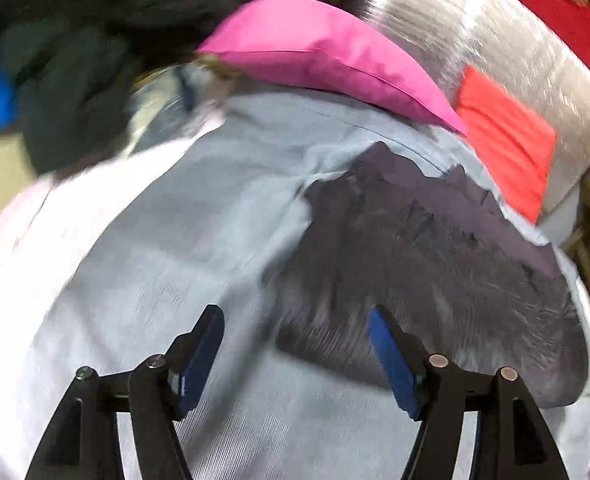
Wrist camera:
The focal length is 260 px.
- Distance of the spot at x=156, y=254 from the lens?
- Looks like 215 mm.
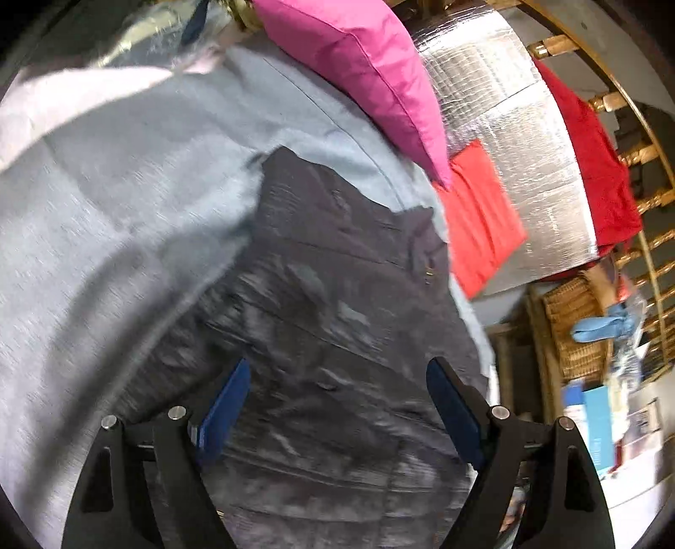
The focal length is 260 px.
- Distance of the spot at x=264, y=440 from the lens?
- Looks like 143 mm.
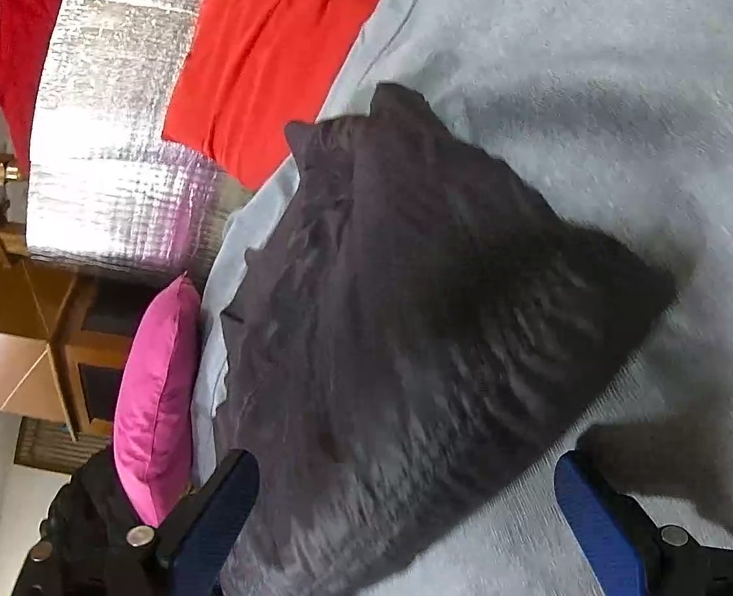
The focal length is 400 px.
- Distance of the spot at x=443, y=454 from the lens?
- Looks like 107 mm.
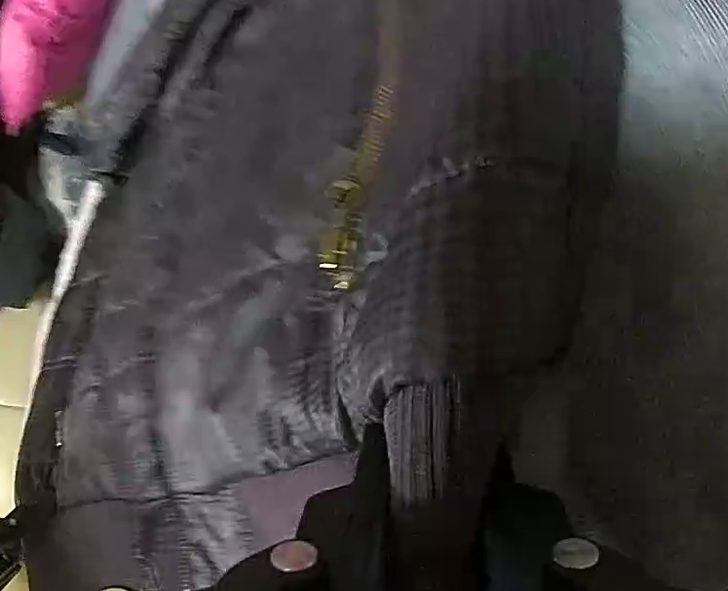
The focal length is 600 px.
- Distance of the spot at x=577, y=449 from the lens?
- Looks like 136 mm.
